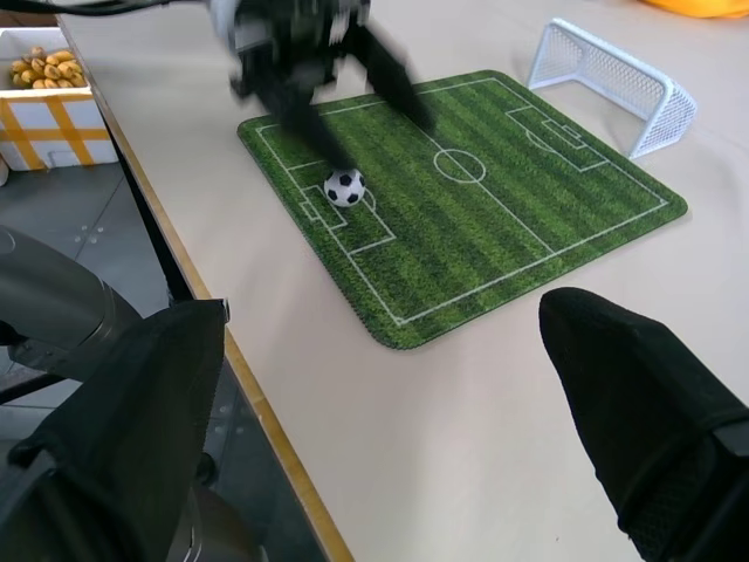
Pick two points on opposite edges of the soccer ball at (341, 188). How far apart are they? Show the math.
True span: about 2.4 cm
Opposite edges: (323, 191), (365, 186)
Apparent span = sqrt((365 - 323)^2 + (191 - 186)^2) = 42 px
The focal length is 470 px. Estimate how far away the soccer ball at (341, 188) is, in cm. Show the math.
Depth = focal length * true span / apparent span = 470 * 2.4 / 42 = 26.9 cm
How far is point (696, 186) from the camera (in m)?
0.324
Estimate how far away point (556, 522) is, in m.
0.169
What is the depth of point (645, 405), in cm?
6.9
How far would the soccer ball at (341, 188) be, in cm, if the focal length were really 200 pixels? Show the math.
Depth = focal length * true span / apparent span = 200 * 2.4 / 42 = 11.4 cm
